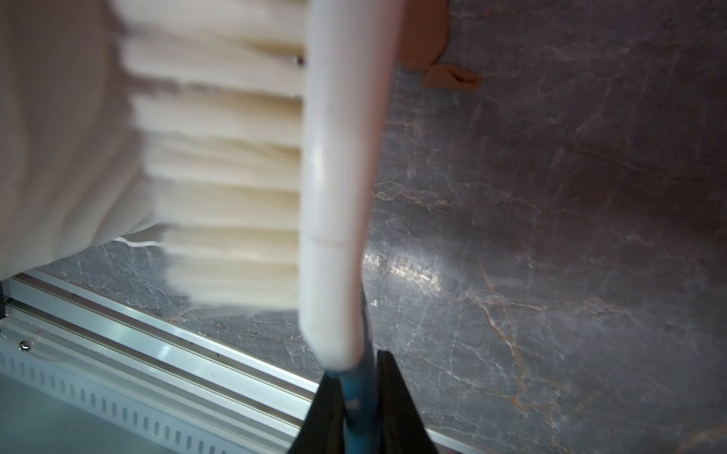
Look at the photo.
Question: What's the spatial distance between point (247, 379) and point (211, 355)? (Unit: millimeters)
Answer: About 34 millimeters.

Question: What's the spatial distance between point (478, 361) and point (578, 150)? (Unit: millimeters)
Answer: About 132 millimeters.

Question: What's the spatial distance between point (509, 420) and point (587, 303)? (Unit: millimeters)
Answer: About 94 millimeters.

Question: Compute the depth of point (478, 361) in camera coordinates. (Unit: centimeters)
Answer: Somewhere near 17.0 centimeters.

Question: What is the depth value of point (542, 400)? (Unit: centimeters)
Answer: About 17.0 centimeters from the camera.

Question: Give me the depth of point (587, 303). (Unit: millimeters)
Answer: Somewhere near 151 millimeters.

